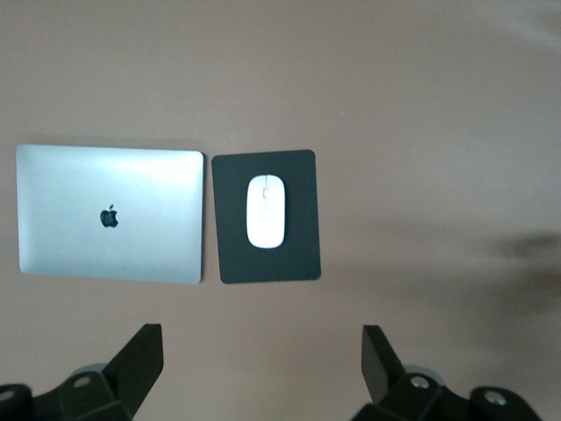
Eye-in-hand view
Query: In this picture, how far from the camera is the white mouse?
Result: 52.6 cm
Query: Measure the white mouse for me, longest side.
Result: 11.6 cm
Query: Give the depth of the closed silver laptop relative to the camera.
Result: 54.7 cm
